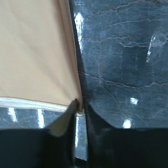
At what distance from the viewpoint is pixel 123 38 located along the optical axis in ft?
0.389

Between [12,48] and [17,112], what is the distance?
10.2 cm

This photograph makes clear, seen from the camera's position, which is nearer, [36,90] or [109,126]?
[109,126]

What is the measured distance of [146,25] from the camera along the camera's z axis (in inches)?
4.31

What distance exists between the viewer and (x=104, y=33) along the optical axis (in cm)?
12.2

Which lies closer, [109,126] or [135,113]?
[109,126]

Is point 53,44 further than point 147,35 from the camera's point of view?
Yes

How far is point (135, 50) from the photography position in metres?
0.119

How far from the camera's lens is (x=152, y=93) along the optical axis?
0.131 meters

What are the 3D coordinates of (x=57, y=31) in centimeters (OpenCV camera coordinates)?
(-2.5, -5.0, 12.9)

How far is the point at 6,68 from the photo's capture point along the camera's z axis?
17.3cm

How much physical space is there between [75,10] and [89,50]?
3.7cm

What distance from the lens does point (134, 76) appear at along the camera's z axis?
5.11 inches

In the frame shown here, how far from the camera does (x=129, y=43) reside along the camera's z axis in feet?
0.390

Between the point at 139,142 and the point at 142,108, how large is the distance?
11.9 centimetres

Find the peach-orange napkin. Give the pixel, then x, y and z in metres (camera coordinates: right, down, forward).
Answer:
(19, 53), at (-0.073, -0.035, 0.154)

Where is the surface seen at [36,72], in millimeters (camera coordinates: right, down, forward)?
(-56, -13, 160)

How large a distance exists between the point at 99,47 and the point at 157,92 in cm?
7.0
